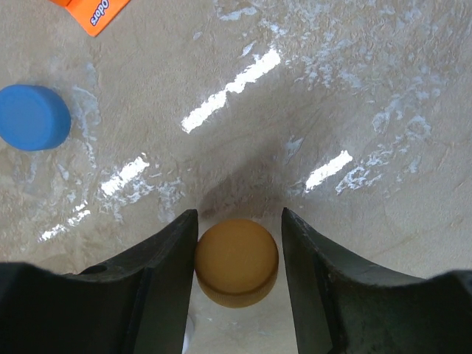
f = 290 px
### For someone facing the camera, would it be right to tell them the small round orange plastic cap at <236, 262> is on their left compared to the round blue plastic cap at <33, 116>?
Yes.

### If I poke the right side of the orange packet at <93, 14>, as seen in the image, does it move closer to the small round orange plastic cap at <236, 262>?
No.

